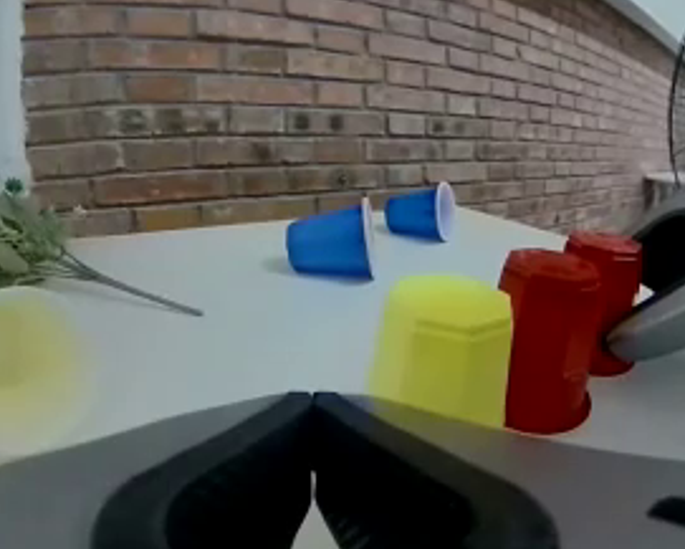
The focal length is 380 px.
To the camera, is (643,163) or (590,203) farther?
(643,163)

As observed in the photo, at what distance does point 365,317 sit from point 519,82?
1054mm

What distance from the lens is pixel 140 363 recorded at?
8.44 inches

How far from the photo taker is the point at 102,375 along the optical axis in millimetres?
198

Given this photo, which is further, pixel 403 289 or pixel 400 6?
pixel 400 6

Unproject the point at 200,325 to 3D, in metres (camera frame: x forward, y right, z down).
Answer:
(0.262, -0.099, 0.038)

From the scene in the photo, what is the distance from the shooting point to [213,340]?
0.25m

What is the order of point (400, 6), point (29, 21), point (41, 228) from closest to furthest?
point (41, 228), point (29, 21), point (400, 6)

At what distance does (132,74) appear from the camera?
529mm

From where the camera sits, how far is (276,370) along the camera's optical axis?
8.78 inches

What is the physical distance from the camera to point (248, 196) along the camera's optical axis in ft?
2.33

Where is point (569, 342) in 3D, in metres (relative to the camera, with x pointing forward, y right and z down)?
(0.166, 0.104, 0.034)

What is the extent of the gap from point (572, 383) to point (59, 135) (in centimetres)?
71.9

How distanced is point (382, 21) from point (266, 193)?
0.46 m

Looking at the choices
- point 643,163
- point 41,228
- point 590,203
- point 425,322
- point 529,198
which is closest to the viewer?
point 425,322

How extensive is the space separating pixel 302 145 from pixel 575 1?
1.19 metres

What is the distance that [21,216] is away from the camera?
0.954 ft

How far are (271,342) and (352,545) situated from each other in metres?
0.16

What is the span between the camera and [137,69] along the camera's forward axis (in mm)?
529

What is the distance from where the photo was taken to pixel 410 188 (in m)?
0.90

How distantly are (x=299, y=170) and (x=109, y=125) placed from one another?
37.0 centimetres

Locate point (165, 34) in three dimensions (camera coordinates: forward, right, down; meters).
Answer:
(0.530, -0.302, -0.407)

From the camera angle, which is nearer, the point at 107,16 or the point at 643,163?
the point at 107,16
